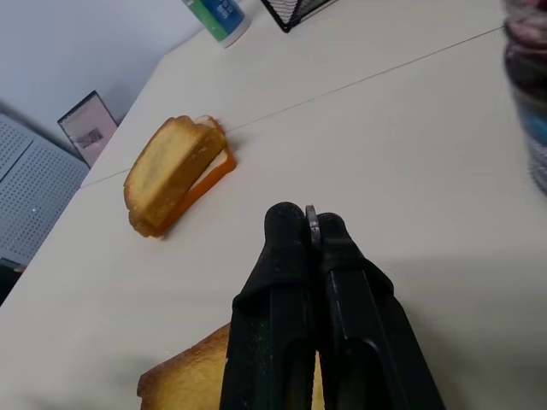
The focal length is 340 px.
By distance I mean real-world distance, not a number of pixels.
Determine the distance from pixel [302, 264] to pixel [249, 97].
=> 31.9cm.
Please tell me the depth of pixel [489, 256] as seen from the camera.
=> 13.3cm.
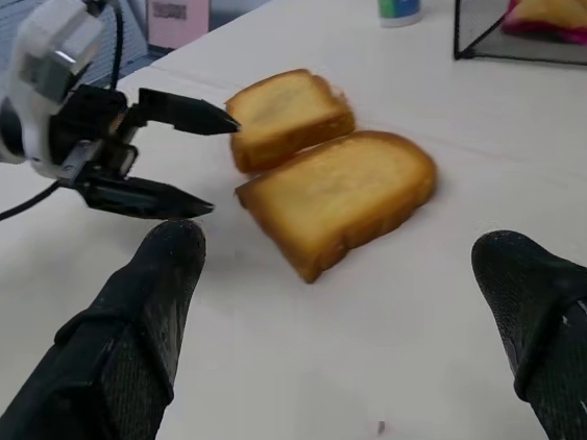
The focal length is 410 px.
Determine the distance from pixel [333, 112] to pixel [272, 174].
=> 8.2cm.
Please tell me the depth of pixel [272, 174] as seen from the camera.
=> 34.5cm.
